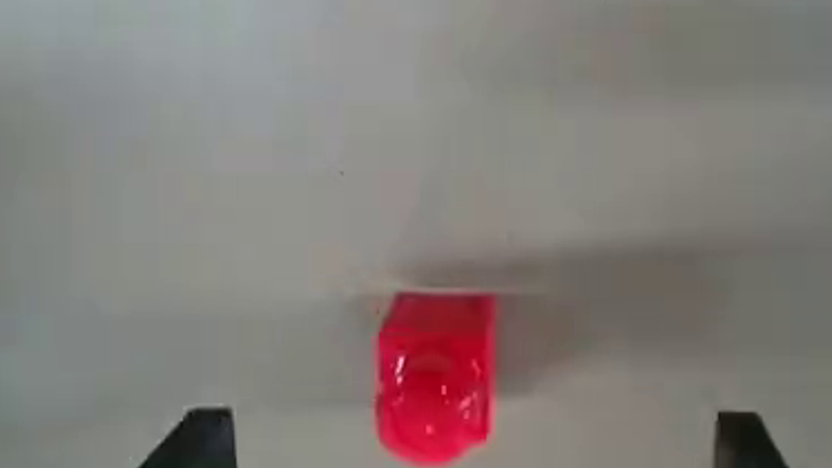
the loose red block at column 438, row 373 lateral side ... left
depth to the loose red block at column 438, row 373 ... 22.6 cm
